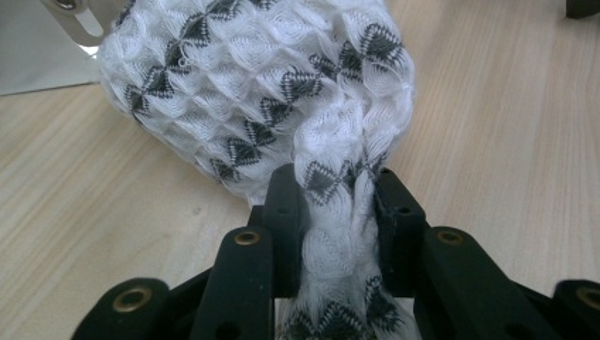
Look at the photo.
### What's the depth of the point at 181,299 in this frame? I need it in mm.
about 63mm

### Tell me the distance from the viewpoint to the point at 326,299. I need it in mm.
about 71mm

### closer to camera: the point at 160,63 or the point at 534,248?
the point at 160,63

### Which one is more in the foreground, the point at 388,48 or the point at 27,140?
the point at 388,48

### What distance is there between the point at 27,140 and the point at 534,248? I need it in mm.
about 229mm

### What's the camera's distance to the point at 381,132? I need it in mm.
about 89mm

